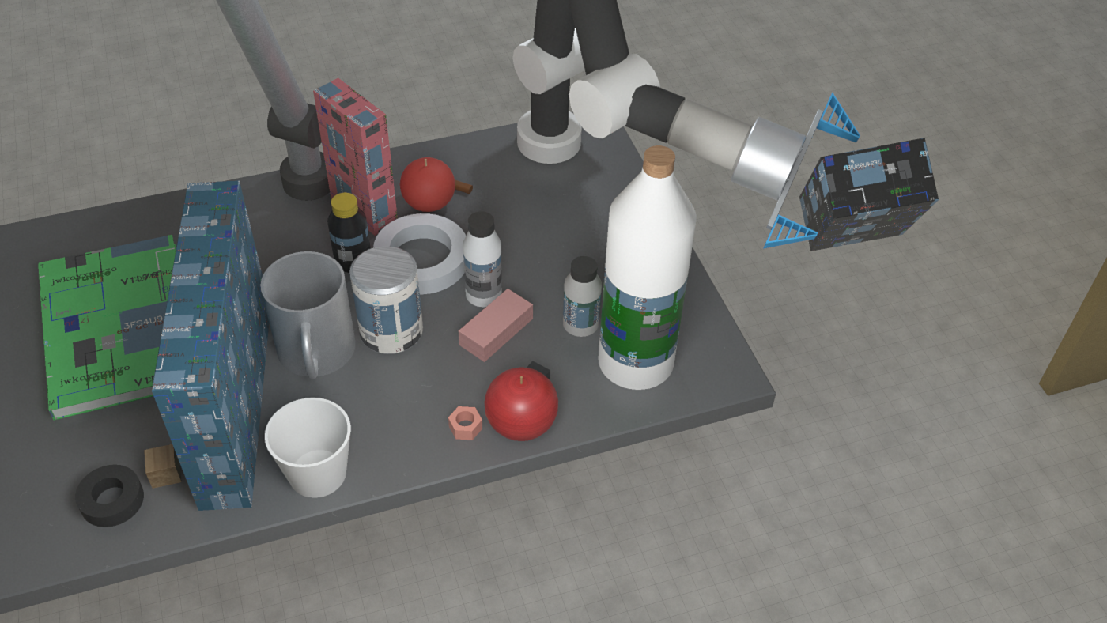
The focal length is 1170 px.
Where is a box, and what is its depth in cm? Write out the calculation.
Pixel: (357, 151)
Endpoints: (346, 84), (370, 231)
Apparent size = √((370 - 346)² + (231 - 84)²) = 149 px
Physical size ≈ 19.0 cm
Depth = focal length × physical size / apparent size = 1170 × 19.0 / 149 = 149.2 cm
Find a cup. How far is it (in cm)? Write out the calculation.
Pixel: (310, 443)
Endpoints: (307, 398), (307, 496)
Apparent size = 496 - 398 = 98 px
Physical size ≈ 10.0 cm
Depth = focal length × physical size / apparent size = 1170 × 10.0 / 98 = 119.4 cm
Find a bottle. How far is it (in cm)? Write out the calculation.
Pixel: (646, 274)
Endpoints: (606, 262), (687, 272)
Apparent size = √((687 - 606)² + (272 - 262)²) = 82 px
Physical size ≈ 8.4 cm
Depth = focal length × physical size / apparent size = 1170 × 8.4 / 82 = 119.9 cm
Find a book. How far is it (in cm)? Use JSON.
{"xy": [103, 324], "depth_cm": 135.3}
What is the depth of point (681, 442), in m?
2.110
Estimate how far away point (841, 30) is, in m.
2.954
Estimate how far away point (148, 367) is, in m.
1.313
